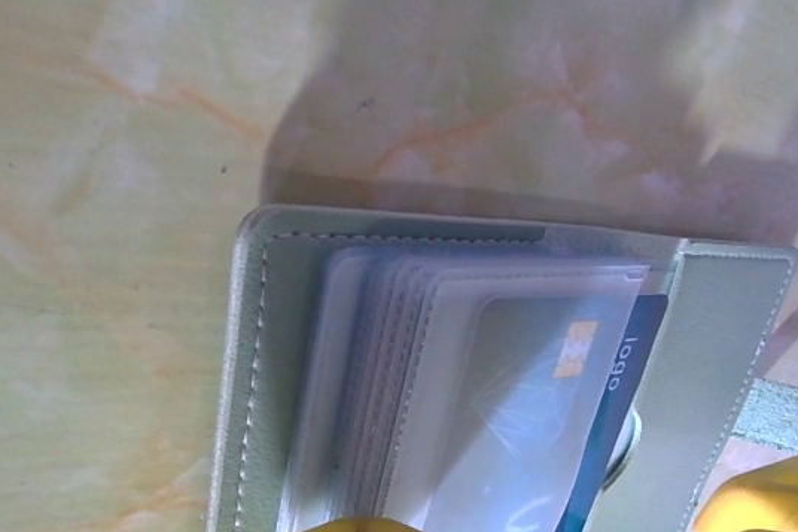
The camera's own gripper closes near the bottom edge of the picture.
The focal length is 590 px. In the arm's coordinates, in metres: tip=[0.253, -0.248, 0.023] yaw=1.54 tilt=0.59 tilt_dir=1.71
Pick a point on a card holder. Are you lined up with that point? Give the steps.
Card holder: at (727, 286)
Where the gripper would land: (361, 513)
Gap right in the picture ≈ 0.104 m
Gap up in the picture ≈ 0.019 m
Picture right, in the arm's axes = (cos(yaw), sin(yaw)) = (cos(1.54), sin(1.54)) = (0.031, 1.000)
Picture up, in the arm's axes = (-sin(yaw), cos(yaw)) = (-1.000, 0.031)
Move = gap right * picture right + gap up * picture up = 0.104 * (0.031, 1.000) + 0.019 * (-1.000, 0.031) = (-0.016, 0.105) m
Goal = tip + move = (0.253, -0.248) + (-0.016, 0.105) = (0.237, -0.143) m
Length of the move = sqrt((-0.016)^2 + 0.105^2) = 0.106 m
Lined up (within 0.02 m)? 0.106 >= 0.02, so no
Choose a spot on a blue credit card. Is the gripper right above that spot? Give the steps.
Blue credit card: at (649, 307)
Where the gripper would land: (361, 513)
Gap right in the picture ≈ 0.069 m
Gap up in the picture ≈ 0.021 m
Picture right, in the arm's axes = (cos(yaw), sin(yaw)) = (cos(1.54), sin(1.54)) = (0.031, 1.000)
Picture up, in the arm's axes = (-sin(yaw), cos(yaw)) = (-1.000, 0.031)
Move = gap right * picture right + gap up * picture up = 0.069 * (0.031, 1.000) + 0.021 * (-1.000, 0.031) = (-0.019, 0.070) m
Goal = tip + move = (0.253, -0.248) + (-0.019, 0.070) = (0.234, -0.178) m
Length of the move = sqrt((-0.019)^2 + 0.070^2) = 0.073 m
Lined up (within 0.02 m)? 0.073 >= 0.02, so no
